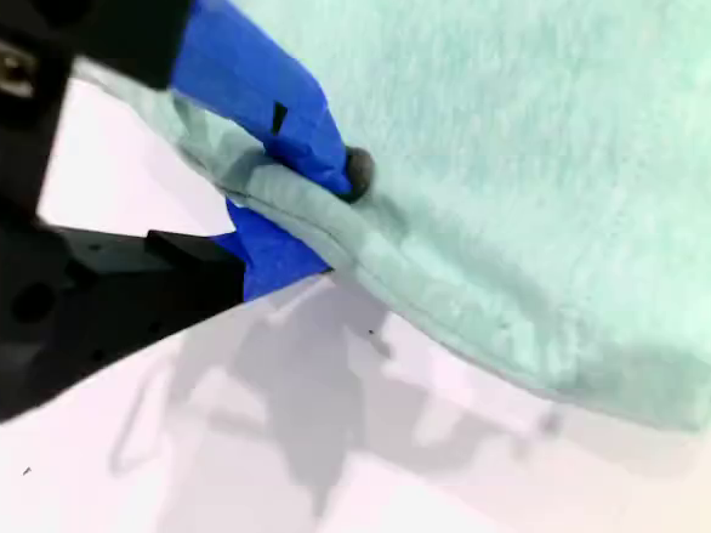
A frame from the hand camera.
The distance from the camera to the spot at (140, 503) is 14cm.
Straight-line distance, the spot at (164, 415) to the spot at (272, 449): 4cm.
Between the spot at (481, 477) and the spot at (286, 425), the distance is 5cm.
